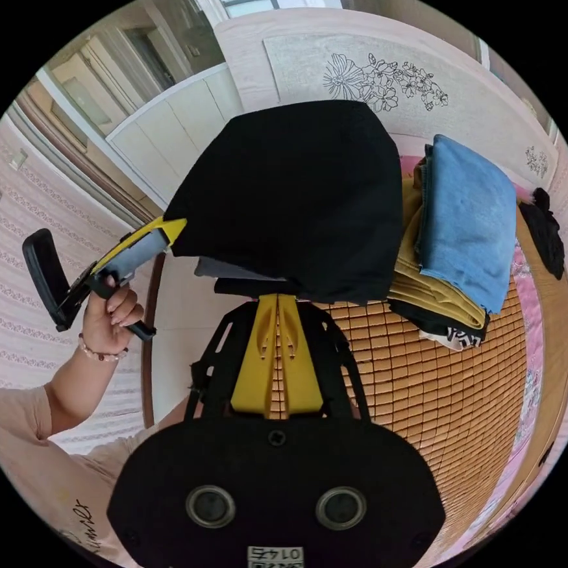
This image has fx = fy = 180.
depth reading for pixel (x=375, y=306)	14 in
depth reading for pixel (x=422, y=380)	11 in
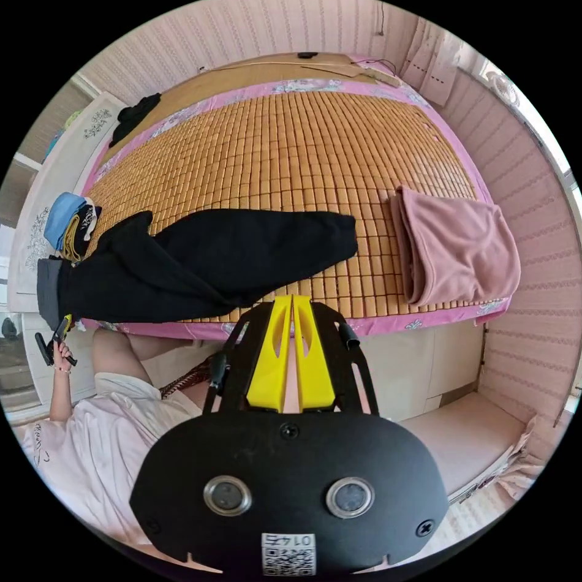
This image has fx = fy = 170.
depth reading for pixel (x=393, y=206)	11 in
depth reading for pixel (x=312, y=286)	12 in
